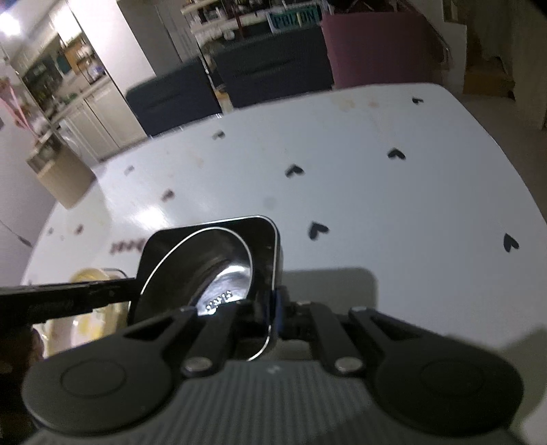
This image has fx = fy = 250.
The camera sees point (478, 116) at a depth of 1.357 metres.
The segment joining point (171, 29) and point (195, 146) has a length of 2.200 metres.
The estimated depth of point (124, 45) from the camera is 1.323 metres.
In this image, point (453, 109) is behind point (489, 230) by roughly 0.132 metres.
The z-distance from the camera to point (204, 176) is 0.400 metres.
